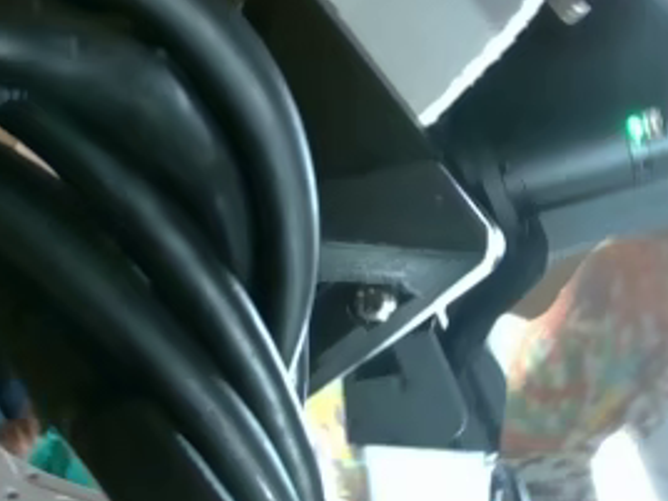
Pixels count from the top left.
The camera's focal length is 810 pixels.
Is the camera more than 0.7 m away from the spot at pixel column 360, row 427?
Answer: No
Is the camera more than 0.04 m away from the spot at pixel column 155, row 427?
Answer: Yes
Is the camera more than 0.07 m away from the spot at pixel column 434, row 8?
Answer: Yes
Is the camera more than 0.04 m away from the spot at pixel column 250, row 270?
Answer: Yes
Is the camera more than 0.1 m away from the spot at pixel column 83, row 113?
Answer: No
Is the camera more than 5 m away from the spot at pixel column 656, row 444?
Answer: No
